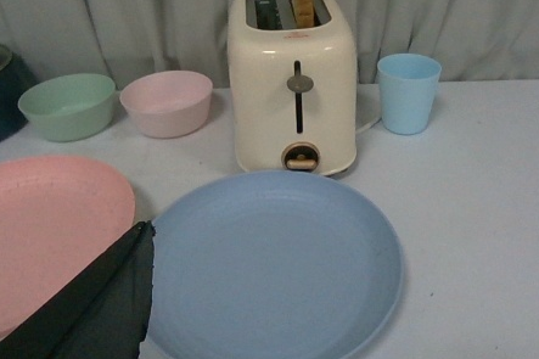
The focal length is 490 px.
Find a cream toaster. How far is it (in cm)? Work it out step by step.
Pixel: (293, 76)
Opposite edges: (230, 80), (355, 80)
Size in the image = 355 - 230 = 125 px
Physical size ~ 12.7 cm
Distance = focal length * physical size / size in the image = 490 * 12.7 / 125 = 49.8 cm
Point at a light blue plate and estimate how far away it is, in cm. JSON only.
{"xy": [280, 264], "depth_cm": 43.0}
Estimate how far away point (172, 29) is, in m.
0.68
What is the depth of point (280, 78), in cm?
46.7
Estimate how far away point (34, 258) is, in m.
0.45
